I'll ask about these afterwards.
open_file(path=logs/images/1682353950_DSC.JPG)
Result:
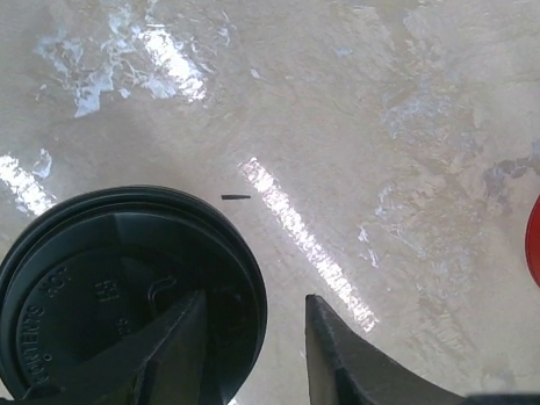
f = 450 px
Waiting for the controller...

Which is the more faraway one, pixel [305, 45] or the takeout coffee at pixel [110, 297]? pixel [305, 45]
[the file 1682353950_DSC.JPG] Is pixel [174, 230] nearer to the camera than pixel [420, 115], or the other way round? pixel [174, 230]
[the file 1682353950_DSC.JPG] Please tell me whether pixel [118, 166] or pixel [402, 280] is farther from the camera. pixel [402, 280]
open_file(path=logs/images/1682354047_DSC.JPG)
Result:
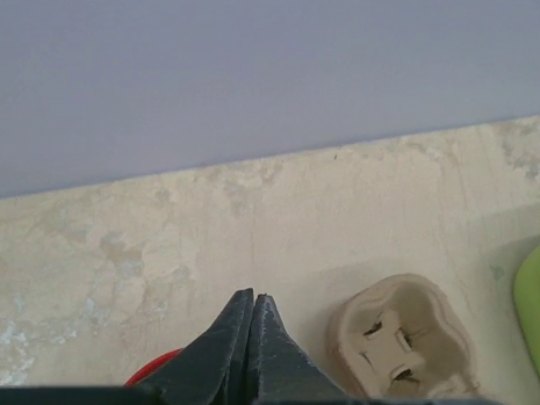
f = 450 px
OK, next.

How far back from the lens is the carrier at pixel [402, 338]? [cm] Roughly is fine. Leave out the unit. 38
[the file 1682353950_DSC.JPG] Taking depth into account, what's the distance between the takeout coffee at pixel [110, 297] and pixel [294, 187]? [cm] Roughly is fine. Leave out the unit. 15
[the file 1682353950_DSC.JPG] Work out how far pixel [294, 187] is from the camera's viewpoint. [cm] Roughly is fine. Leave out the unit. 27
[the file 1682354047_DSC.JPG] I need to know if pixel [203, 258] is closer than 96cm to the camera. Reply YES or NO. YES
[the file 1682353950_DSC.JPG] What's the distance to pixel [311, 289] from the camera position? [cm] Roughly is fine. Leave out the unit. 28
